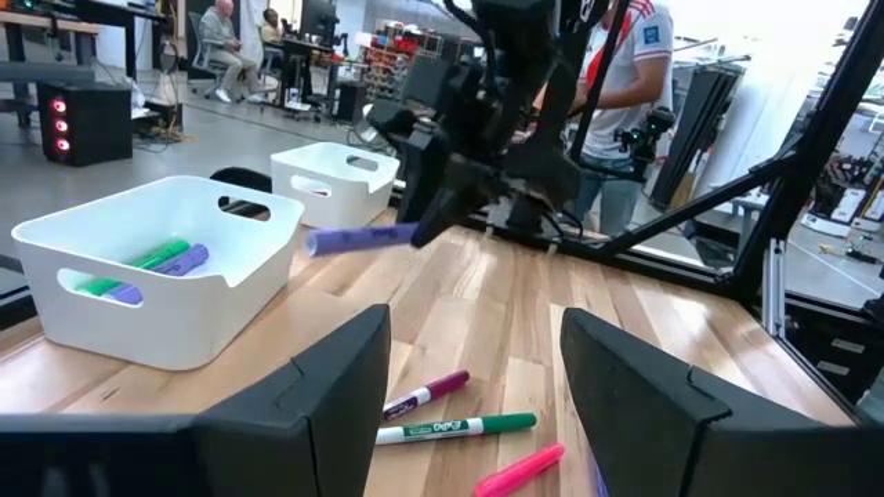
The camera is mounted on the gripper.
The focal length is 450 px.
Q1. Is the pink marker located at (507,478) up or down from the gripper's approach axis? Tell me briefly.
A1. The gripper should go down.

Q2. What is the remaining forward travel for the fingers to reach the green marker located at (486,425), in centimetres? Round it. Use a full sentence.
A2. Ignoring sideways offset, the green marker located at (486,425) is ahead of the fingertips along the gripper's axis by 17 cm.

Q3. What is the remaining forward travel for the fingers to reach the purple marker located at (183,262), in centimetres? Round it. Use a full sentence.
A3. Ignoring sideways offset, the purple marker located at (183,262) is ahead of the fingertips along the gripper's axis by 30 cm.

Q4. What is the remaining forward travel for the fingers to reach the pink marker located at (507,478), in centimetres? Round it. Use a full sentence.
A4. Ignoring sideways offset, the pink marker located at (507,478) is ahead of the fingertips along the gripper's axis by 12 cm.

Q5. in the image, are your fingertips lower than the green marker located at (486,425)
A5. No.

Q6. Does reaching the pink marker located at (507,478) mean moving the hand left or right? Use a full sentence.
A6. Measured against the claw, the pink marker located at (507,478) lies right.

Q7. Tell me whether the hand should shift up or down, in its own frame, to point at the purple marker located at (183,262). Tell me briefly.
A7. It's down.

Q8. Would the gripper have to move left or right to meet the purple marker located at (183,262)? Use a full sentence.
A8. Relative to my fingers, the purple marker located at (183,262) is on my left.

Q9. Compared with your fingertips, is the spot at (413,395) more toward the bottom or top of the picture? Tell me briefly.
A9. The spot at (413,395) is closer to the bottom edge than the fingertips.

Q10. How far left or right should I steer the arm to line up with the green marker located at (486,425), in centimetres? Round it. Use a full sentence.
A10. With respect to the gripper tips, the lateral displacement of the green marker located at (486,425) is 2 cm to the right.

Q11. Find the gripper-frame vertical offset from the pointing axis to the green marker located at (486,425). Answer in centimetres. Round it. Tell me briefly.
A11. The gripper should go 18 cm down.

